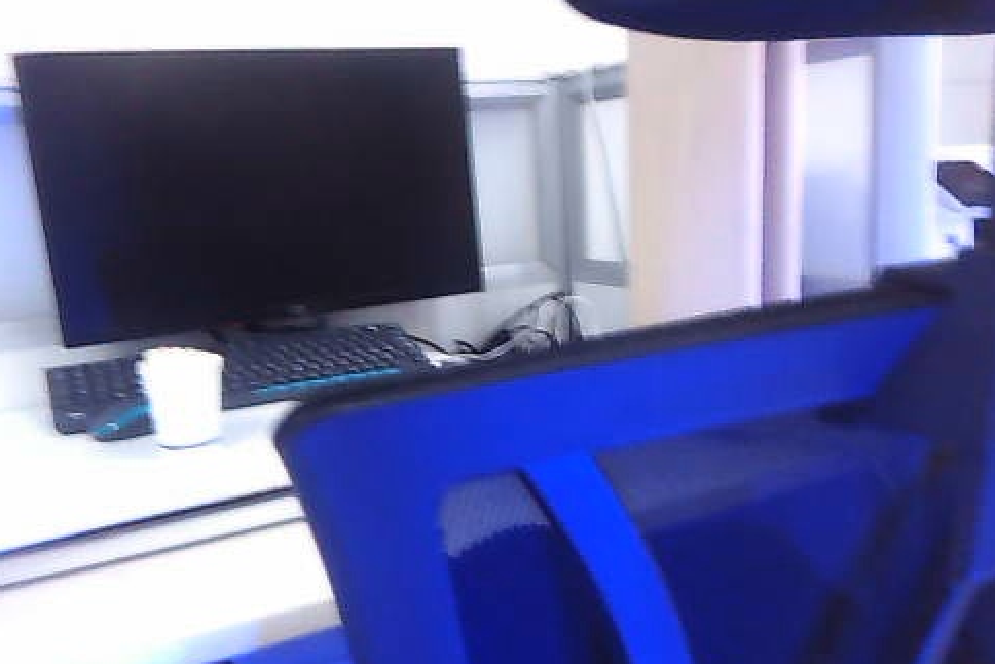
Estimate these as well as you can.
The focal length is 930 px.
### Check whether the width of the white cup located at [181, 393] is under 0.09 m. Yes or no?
yes

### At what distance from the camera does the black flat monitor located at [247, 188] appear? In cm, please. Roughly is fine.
~121 cm

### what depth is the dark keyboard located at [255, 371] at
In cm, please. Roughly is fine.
~116 cm

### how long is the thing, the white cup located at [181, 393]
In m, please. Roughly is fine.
~0.10 m

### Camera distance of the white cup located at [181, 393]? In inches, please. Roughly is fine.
~36 in

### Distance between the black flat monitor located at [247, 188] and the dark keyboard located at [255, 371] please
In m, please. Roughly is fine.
~0.25 m

